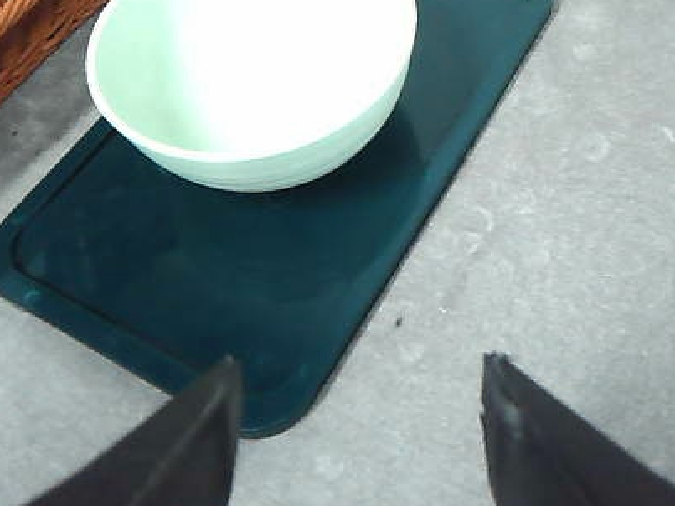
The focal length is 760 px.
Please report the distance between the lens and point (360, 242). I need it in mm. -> 312 mm.
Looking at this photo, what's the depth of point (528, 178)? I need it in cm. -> 32.1 cm.
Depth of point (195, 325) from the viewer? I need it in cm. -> 30.4 cm.
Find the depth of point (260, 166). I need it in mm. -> 273 mm.
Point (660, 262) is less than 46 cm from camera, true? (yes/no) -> Yes.
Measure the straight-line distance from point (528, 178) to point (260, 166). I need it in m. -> 0.120 m.
